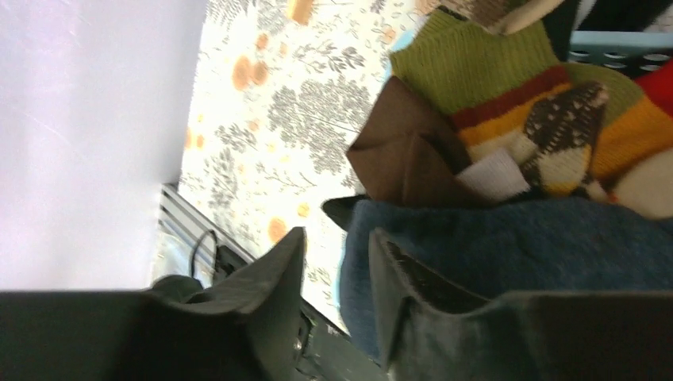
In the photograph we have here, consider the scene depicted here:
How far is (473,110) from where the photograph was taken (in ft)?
0.517

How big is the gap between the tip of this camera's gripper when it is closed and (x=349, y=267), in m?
0.025

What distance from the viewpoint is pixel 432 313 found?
0.056 meters

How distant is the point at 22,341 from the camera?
0.032 m

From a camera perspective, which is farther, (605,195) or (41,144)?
(41,144)

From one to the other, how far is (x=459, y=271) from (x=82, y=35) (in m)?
0.566

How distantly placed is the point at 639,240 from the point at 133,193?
0.667m

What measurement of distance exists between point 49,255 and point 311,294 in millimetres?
450

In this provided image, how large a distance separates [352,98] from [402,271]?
0.917 ft

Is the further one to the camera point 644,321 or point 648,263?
point 648,263

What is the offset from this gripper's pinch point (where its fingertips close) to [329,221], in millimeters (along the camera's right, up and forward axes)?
(-10, -12, 227)

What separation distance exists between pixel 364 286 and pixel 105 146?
542mm

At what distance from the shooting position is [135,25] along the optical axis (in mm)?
496

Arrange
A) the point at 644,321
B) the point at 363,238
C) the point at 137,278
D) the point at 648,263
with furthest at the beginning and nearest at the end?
the point at 137,278 > the point at 363,238 > the point at 648,263 > the point at 644,321

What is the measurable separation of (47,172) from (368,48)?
0.492 meters

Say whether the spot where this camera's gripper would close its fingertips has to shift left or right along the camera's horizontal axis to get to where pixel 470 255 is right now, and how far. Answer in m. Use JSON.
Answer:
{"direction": "right", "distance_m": 0.050}

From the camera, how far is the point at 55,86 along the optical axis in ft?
1.506

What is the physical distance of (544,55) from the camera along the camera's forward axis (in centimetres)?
14.5

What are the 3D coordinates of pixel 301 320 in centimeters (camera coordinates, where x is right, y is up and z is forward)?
(-4.5, -14.6, 39.9)

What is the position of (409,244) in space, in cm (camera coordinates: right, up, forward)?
(2.9, -2.1, 14.4)

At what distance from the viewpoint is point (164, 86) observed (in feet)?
1.823

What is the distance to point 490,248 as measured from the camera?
12.6cm

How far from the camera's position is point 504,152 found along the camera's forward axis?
125 millimetres

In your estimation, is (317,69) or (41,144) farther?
(41,144)

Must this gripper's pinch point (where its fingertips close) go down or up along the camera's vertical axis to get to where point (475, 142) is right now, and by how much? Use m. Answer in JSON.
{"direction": "up", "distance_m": 0.041}

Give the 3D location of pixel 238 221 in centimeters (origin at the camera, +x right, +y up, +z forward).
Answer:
(-14.3, -3.9, 48.4)

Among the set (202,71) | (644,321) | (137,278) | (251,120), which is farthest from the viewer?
(137,278)
